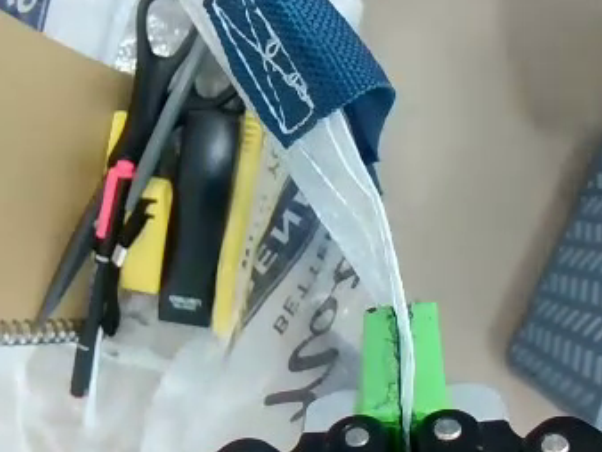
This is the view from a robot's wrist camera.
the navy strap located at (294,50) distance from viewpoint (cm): 14.0
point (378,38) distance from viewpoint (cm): 36.6
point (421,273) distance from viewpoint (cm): 36.9
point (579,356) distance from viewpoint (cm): 29.2
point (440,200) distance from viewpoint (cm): 36.9
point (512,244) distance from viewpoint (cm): 37.3
